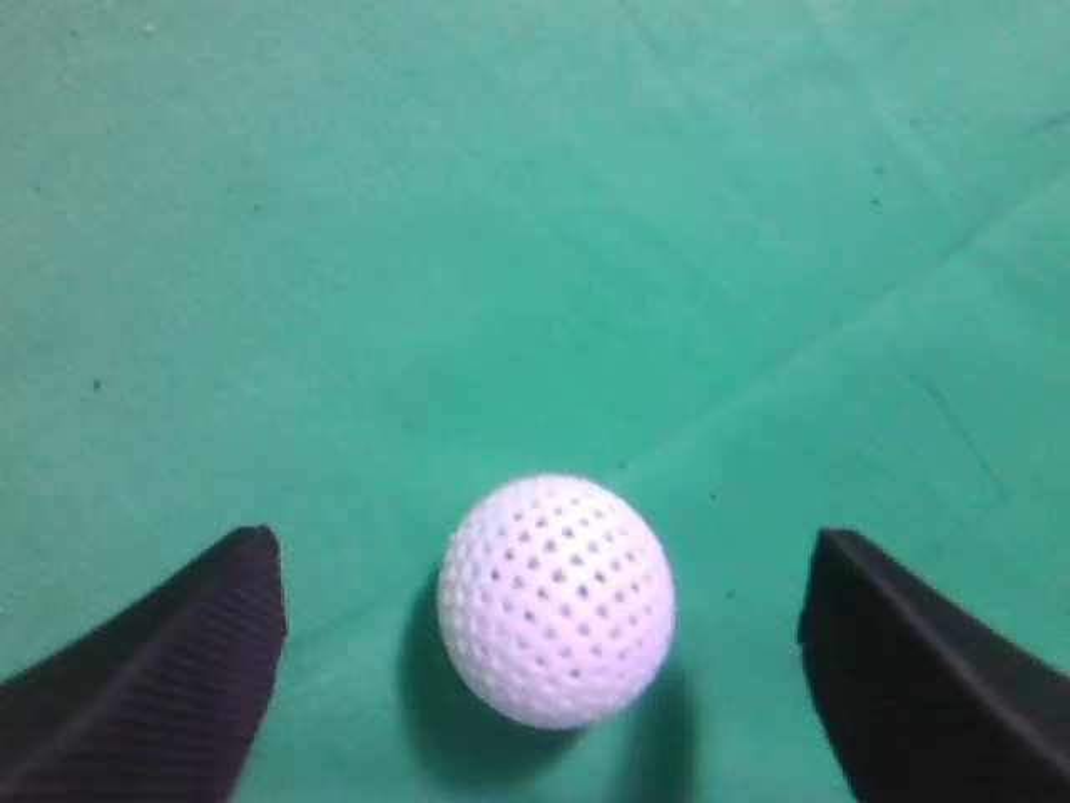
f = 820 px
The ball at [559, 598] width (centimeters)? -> Something like 3.9 cm.
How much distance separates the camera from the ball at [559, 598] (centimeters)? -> Somewhere near 12.3 cm.
